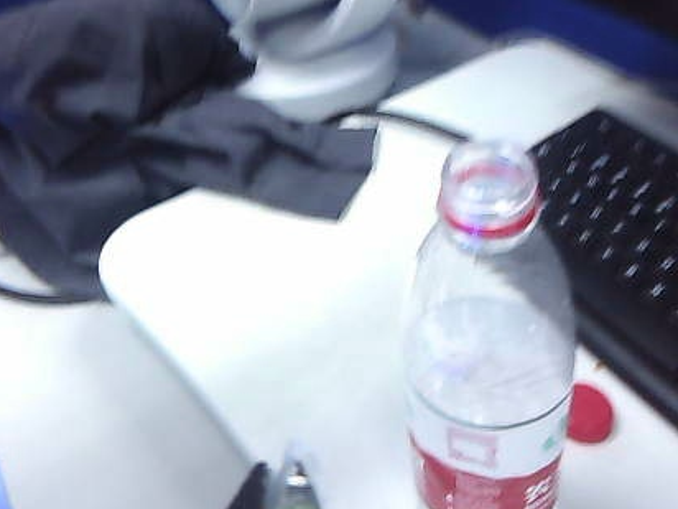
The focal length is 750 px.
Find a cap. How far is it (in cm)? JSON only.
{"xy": [589, 414], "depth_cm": 40.3}
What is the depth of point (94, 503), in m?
0.452
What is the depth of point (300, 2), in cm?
64.9
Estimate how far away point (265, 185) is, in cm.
57.5
